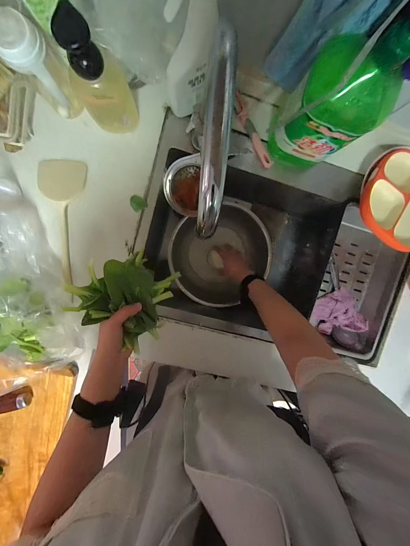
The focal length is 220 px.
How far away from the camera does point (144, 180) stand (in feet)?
1.59

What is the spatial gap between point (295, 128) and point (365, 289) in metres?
0.46

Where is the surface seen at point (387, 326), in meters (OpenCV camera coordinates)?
(0.463, 0.134, 0.562)

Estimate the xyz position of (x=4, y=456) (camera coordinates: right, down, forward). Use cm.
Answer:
(-43.1, 39.4, 48.5)

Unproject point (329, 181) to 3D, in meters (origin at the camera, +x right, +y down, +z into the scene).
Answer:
(0.303, -0.223, 0.543)

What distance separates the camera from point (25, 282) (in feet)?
1.43

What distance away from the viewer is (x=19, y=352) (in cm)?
45.4

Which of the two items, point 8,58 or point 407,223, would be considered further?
point 407,223

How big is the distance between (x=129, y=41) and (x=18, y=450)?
2.686 feet

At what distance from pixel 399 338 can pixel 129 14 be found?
2.864 ft

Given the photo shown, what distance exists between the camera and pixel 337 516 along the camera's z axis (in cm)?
15.2

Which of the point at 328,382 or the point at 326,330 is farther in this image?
the point at 326,330

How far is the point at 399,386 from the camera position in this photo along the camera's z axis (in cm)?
58.7

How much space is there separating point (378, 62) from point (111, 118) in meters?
0.42

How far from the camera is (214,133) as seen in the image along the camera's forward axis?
0.639 ft

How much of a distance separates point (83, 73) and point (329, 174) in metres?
0.52

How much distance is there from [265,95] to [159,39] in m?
0.23

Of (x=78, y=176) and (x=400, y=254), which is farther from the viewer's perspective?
(x=400, y=254)

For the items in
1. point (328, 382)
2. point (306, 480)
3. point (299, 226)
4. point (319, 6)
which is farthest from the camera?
point (299, 226)

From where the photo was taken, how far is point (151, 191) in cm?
49.1

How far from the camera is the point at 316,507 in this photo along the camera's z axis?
159 mm

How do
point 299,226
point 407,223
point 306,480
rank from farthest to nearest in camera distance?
point 299,226
point 407,223
point 306,480

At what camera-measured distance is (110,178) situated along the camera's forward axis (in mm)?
478
